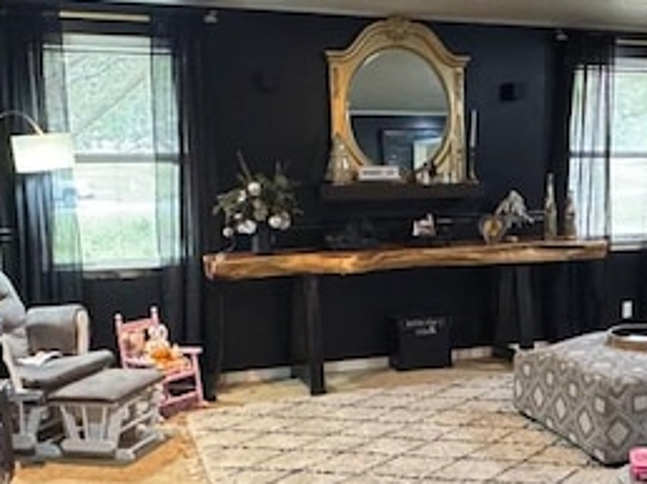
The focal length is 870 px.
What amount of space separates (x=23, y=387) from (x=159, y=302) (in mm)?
1323

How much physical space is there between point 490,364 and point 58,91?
314 centimetres

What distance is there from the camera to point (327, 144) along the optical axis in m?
5.65

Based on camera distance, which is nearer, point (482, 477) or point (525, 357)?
point (482, 477)

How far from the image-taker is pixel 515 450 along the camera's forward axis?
3989 mm

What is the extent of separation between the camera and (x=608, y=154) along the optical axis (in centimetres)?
606

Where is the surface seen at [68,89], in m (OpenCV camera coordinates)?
(-1.41, -0.85, 5.26)

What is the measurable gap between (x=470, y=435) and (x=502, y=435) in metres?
0.16

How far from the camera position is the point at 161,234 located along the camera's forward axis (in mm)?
5351

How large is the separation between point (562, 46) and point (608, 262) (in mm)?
1593

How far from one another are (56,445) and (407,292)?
8.19ft

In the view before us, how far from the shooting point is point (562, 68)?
5953 millimetres

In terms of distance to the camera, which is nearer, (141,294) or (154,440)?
(154,440)

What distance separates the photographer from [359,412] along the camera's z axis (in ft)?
15.5

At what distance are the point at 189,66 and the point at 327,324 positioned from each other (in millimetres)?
1795

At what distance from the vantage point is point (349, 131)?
563cm

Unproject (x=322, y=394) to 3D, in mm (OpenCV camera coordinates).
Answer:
(3, 913, 5135)

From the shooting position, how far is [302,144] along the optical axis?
563 cm

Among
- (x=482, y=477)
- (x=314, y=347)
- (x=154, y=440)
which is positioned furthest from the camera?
(x=314, y=347)

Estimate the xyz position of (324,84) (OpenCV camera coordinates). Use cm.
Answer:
(3, -98, 562)

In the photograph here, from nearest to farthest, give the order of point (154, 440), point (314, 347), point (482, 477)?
point (482, 477) < point (154, 440) < point (314, 347)

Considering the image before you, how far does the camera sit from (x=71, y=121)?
528cm

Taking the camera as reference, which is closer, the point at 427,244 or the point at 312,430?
the point at 312,430
